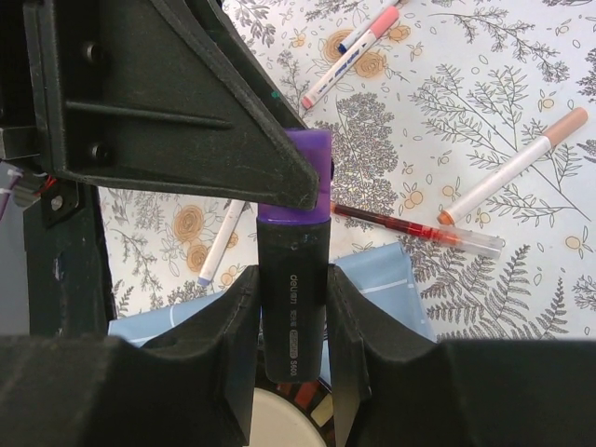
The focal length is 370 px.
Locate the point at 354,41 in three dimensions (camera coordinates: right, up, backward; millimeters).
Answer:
(54, 180, -352)

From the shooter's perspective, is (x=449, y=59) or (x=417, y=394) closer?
(x=417, y=394)

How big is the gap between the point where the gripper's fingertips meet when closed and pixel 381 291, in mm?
145

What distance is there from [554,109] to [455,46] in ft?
0.324

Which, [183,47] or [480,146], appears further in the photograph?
[480,146]

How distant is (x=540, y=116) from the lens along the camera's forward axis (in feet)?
0.890

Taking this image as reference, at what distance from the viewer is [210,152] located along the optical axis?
0.392ft

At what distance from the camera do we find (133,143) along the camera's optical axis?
0.122 m

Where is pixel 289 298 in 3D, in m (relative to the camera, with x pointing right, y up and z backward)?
(-0.004, -0.027, -0.140)

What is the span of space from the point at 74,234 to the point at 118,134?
39.9 centimetres

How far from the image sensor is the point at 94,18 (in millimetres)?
109

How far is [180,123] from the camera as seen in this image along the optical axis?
118mm

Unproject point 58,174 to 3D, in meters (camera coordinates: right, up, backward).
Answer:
(-0.078, 0.017, -0.117)

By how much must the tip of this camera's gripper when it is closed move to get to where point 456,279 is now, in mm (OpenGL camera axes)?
(117, -19, -116)

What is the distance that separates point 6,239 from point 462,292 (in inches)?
22.90

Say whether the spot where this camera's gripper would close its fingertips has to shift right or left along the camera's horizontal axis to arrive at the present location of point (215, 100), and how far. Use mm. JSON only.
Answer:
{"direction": "left", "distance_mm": 24}

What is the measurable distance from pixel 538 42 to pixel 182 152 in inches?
12.11

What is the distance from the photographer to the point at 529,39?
29.0 centimetres

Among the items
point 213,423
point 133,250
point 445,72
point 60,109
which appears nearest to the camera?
point 213,423

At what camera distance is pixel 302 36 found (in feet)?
1.268

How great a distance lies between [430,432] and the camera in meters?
0.038

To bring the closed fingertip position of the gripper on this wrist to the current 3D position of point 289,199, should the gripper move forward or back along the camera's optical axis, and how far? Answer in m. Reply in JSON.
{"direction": "back", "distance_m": 0.028}

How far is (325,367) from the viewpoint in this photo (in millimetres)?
265

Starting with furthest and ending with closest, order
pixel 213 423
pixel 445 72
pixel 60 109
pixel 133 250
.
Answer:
pixel 133 250 > pixel 445 72 > pixel 60 109 > pixel 213 423

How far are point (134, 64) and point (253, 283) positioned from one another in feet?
0.259

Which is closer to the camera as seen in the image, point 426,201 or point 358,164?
point 426,201

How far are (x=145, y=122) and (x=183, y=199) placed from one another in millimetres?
282
